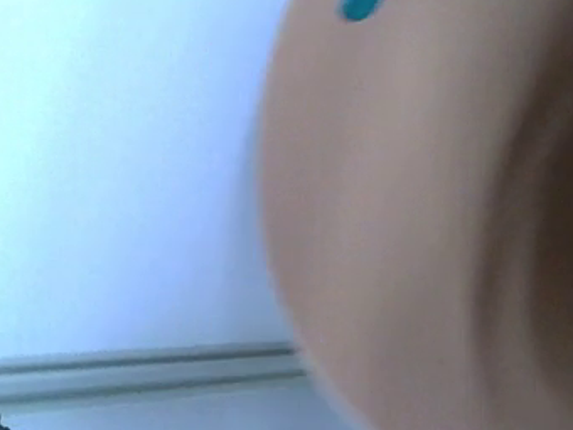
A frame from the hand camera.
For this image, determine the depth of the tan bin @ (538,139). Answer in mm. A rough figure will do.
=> Approximately 371 millimetres.
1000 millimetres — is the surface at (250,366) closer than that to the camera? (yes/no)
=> Yes.
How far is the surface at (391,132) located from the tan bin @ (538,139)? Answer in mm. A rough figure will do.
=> Approximately 97 millimetres.
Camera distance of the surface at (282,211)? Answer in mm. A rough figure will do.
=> Approximately 303 millimetres.
